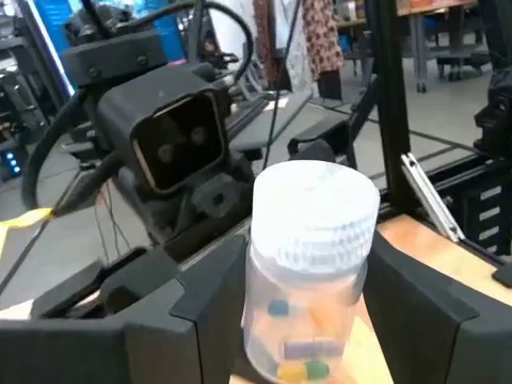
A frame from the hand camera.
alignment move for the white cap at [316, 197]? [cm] right by 0.2 centimeters and up by 2.5 centimeters
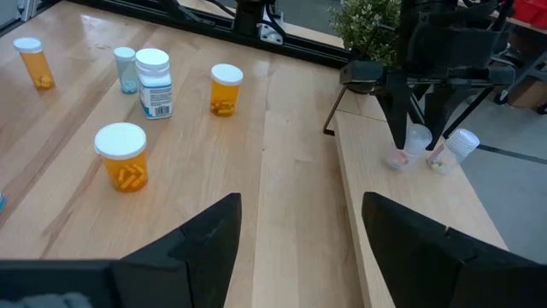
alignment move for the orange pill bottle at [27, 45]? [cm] left by 31.3 centimeters and up by 6.3 centimeters
